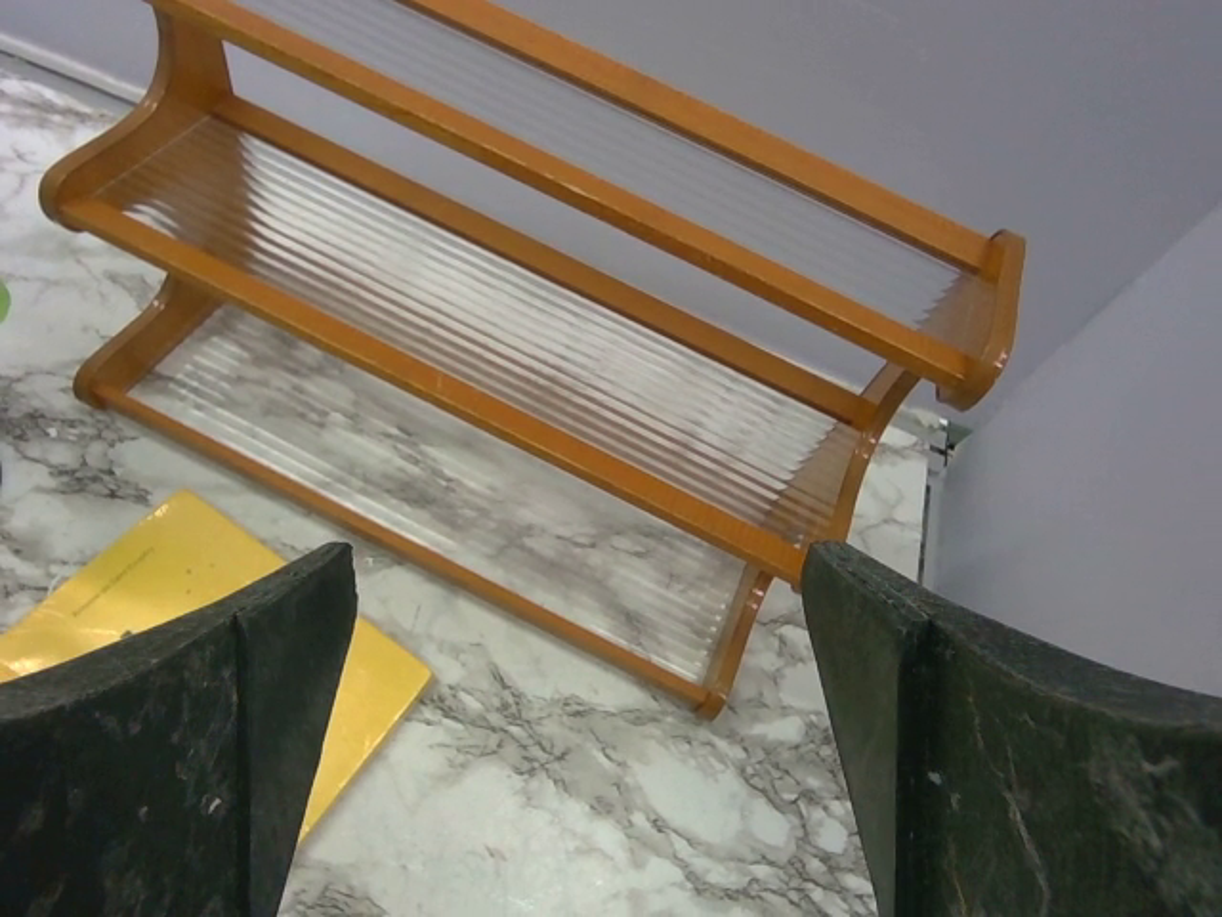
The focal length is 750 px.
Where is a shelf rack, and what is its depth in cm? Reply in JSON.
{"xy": [375, 297], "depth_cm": 62.8}
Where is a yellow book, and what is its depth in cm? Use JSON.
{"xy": [184, 558], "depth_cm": 48.2}
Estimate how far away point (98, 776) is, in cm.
7.2
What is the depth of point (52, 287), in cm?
57.8
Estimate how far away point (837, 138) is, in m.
0.556
